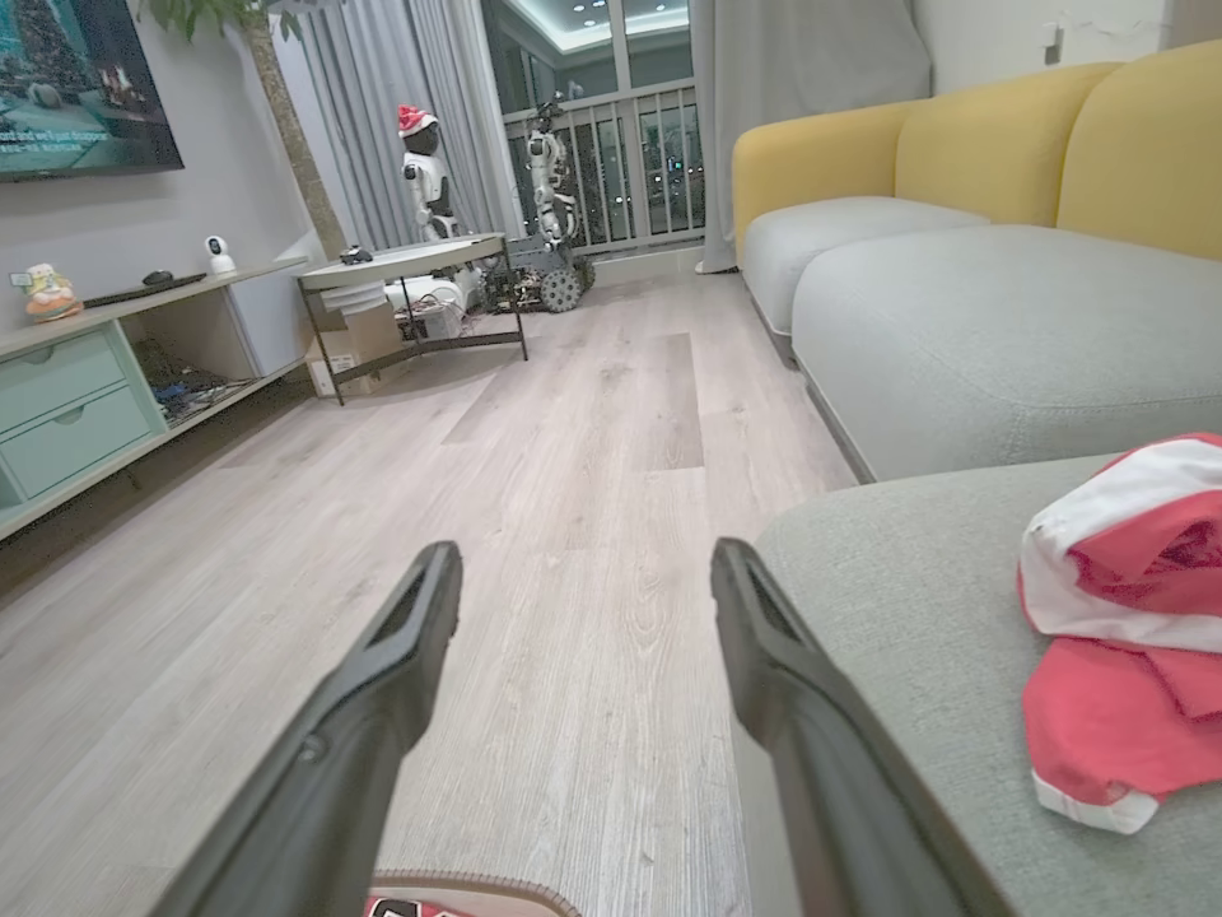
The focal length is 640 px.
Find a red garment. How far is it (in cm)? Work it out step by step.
Pixel: (1202, 590)
Opposite edges: (1204, 434), (1215, 779)
Size in the image = √((1215 − 1204)² + (779 − 434)²) = 345 px
True size ≈ 13.7 cm
Depth = focal length × true size / size in the image = 640 × 13.7 / 345 = 25.4 cm
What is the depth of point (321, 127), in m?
3.122
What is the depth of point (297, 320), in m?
2.299
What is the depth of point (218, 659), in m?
1.042
